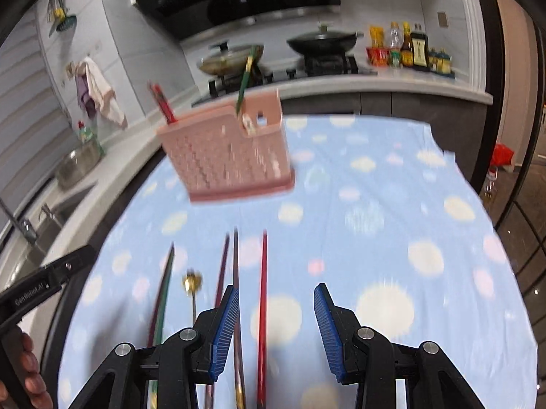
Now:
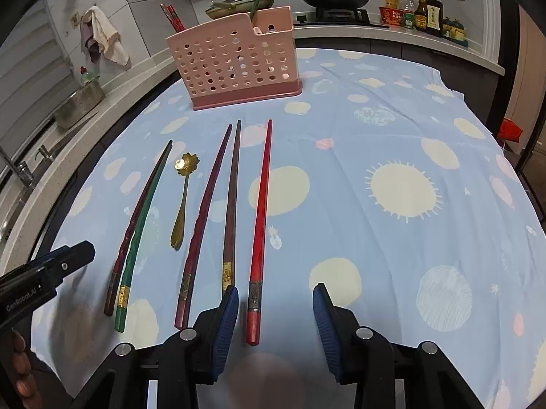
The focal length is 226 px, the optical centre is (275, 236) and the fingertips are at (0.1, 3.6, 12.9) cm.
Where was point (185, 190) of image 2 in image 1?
[194, 311]
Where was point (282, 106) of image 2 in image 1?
[276, 210]
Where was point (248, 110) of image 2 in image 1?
[243, 214]
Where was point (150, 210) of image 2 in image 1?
[165, 325]
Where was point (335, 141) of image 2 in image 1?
[325, 262]
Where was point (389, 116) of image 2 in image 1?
[378, 218]
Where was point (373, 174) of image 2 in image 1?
[358, 300]
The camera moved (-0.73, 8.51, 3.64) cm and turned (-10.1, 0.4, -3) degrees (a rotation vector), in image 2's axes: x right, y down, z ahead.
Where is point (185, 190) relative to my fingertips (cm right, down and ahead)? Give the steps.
Same point in image 1: (194, 311)
Lens distortion: too large to triangulate
Estimated depth ≈ 21.0 cm
Right of the camera ≈ -9.0 cm
Down from the camera ≈ -4.6 cm
Offset = (right, down, depth) - fingertips = (-9.0, -4.6, 21.0) - (0.1, 3.6, 12.9) = (-9.1, -8.2, 8.1) cm
Between the fingers? no
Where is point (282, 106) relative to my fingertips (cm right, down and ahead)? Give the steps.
Same point in image 1: (276, 210)
Lens distortion: too large to triangulate
Estimated depth ≈ 26.9 cm
Right of the camera ≈ 0.9 cm
Down from the camera ≈ -17.7 cm
Offset = (right, down, depth) - fingertips = (0.9, -17.7, 26.9) - (0.1, 3.6, 12.9) = (0.8, -21.3, 14.0) cm
Between the fingers? no
